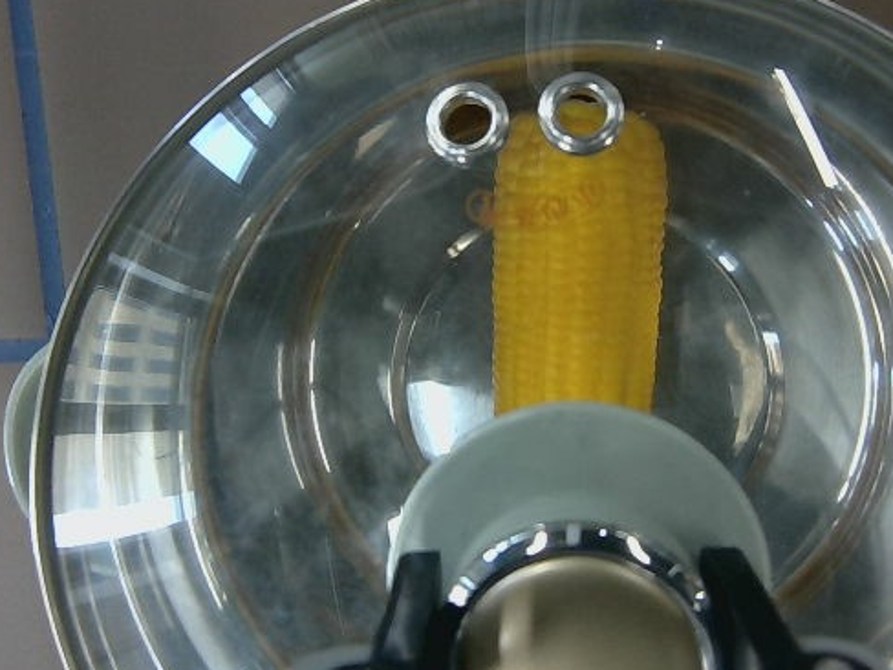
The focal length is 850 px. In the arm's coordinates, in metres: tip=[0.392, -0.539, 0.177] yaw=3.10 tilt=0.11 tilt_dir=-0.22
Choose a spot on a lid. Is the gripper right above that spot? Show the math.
Lid: pixel (271, 352)
Spot straight below the gripper: (569, 596)
Gap right in the picture ≈ -0.088 m
Gap up in the picture ≈ 0.033 m
Picture right, in the arm's axes = (cos(yaw), sin(yaw)) = (cos(3.10), sin(3.10)) = (-0.999, 0.042)
Picture up, in the arm's axes = (-sin(yaw), cos(yaw)) = (-0.042, -0.999)
Move = gap right × picture right + gap up × picture up = -0.088 × (-0.999, 0.042) + 0.033 × (-0.042, -0.999) = (0.087, -0.037) m
Target = tip + move = (0.392, -0.539) + (0.087, -0.037) = (0.479, -0.576) m
Length of the move = √(0.087² + (-0.037)²) = 0.095 m
Lined up (within 0.02 m)? 0.095 ≥ 0.02, so no
